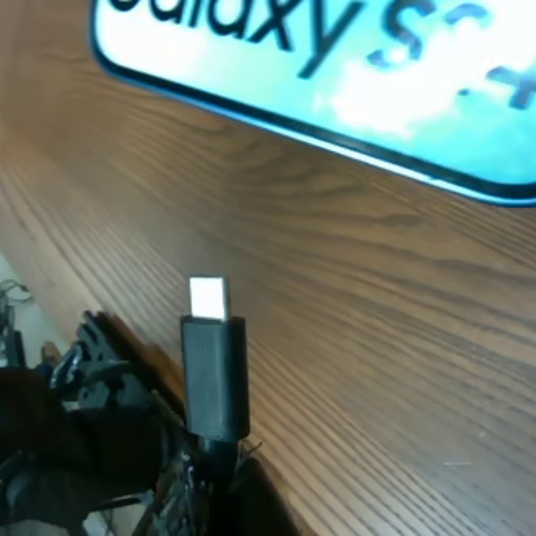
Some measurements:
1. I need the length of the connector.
1.1 inches
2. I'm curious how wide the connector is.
0.4 inches
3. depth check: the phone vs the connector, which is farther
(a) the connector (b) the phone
(a) the connector
